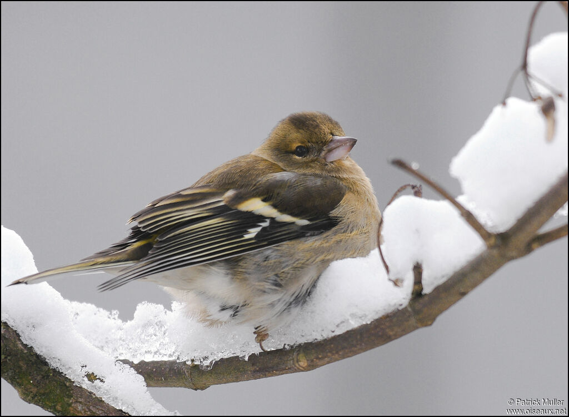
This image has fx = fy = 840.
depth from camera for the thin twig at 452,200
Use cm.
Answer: 30.0
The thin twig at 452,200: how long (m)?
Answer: 0.047
